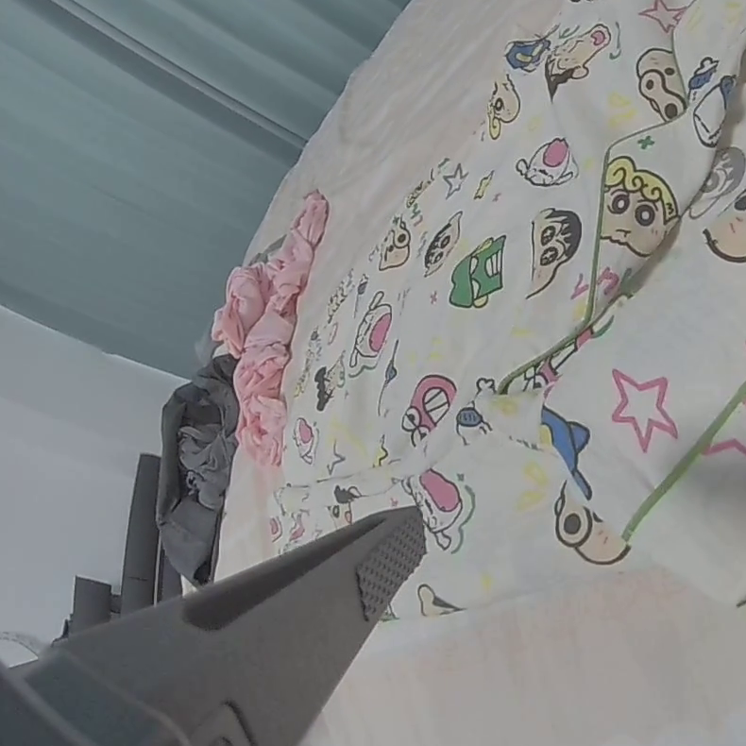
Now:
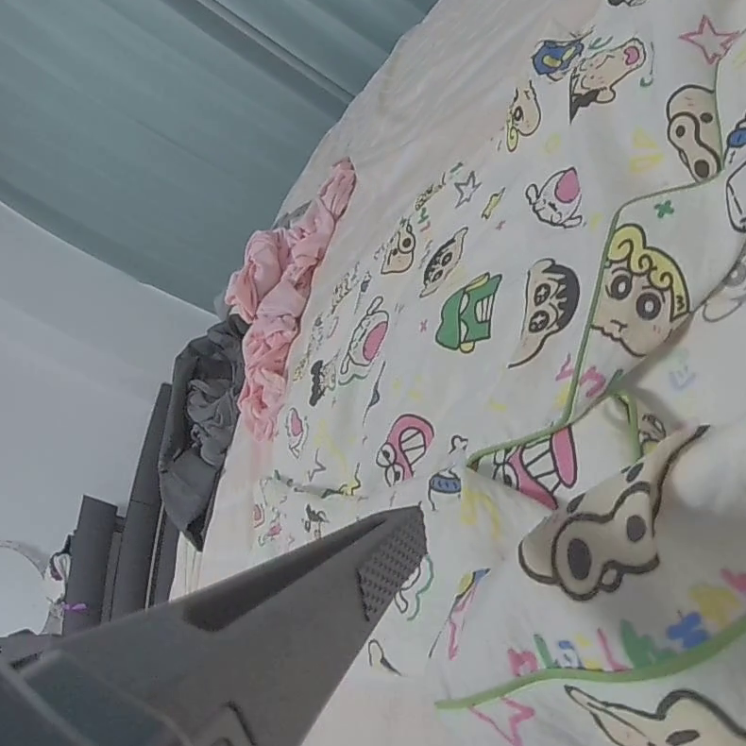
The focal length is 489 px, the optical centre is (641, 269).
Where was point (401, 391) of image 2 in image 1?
[419, 359]
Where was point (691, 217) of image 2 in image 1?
[669, 145]
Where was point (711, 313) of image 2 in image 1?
[695, 213]
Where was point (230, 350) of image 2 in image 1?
[217, 394]
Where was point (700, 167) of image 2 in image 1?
[669, 109]
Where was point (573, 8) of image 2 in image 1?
[533, 14]
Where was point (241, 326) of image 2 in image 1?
[227, 364]
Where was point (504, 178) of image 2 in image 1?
[491, 162]
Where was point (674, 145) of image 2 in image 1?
[646, 97]
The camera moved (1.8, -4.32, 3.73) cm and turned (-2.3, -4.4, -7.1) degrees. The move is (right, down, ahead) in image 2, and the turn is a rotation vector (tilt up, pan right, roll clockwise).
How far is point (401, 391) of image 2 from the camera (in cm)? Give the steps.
In image 1: (419, 359)
Lens distortion: too large to triangulate
Depth ~ 26.6 cm
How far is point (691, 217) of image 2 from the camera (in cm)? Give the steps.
In image 1: (669, 145)
Lens distortion: small
Without the rotation = (669, 145) rotated by (2.3, 4.4, 7.1) degrees = (724, 130)
Disparity in y = 130 - 217 = -87 px
Pixels from centre = 130 - 269 = -139 px
Depth = (focal length * move down - pixels from centre * move ahead) / disparity = (489 * (-4.32) - (-139) * 3.73) / (-87) = (-2112.48 - (-518.47)) / (-87) = -1594.01 / (-87) = 18.3 cm
